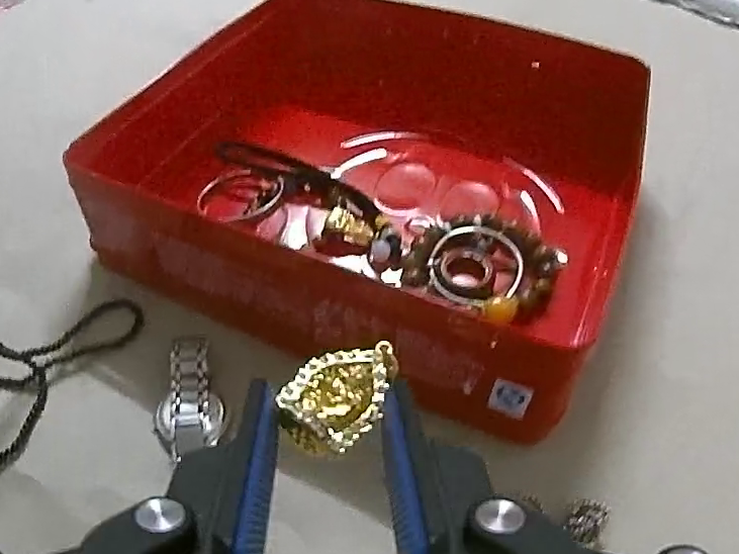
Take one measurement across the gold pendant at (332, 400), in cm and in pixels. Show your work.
Physical span ≈ 3.0 cm
Edge pixels: (293, 441), (390, 343)
Span in the image = sqrt((390 - 293)^2 + (441 - 343)^2) = 138 px
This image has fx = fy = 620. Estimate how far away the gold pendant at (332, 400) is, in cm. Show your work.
Distance = focal length * physical span / span in the image = 620 * 3.0 / 138 = 13.5 cm
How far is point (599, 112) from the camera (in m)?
0.35
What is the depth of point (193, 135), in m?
0.36
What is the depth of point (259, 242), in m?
0.23
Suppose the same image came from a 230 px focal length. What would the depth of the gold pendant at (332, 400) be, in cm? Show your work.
Distance = focal length * physical span / span in the image = 230 * 3.0 / 138 = 5.0 cm
